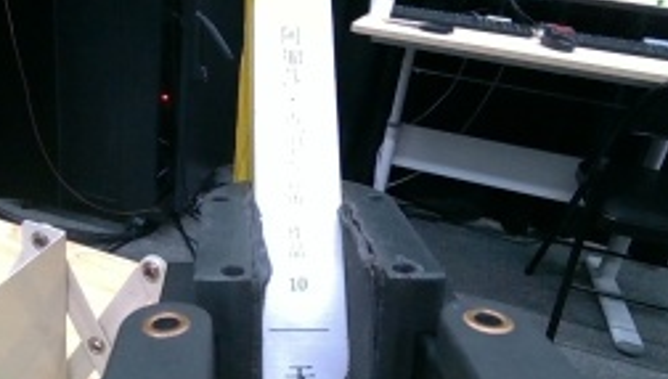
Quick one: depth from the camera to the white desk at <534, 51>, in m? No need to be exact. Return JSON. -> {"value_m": 1.5}
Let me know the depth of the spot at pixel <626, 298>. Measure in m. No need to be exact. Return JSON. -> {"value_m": 1.9}
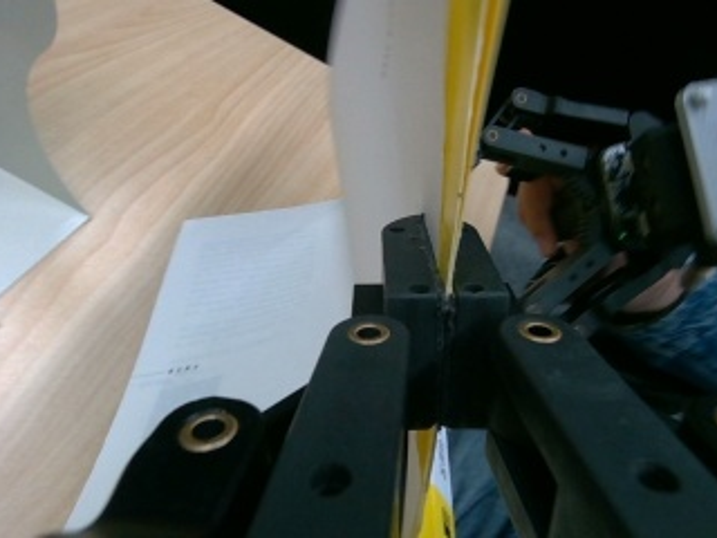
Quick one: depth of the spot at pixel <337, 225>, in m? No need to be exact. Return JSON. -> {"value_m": 0.4}
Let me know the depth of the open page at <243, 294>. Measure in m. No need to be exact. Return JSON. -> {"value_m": 0.3}
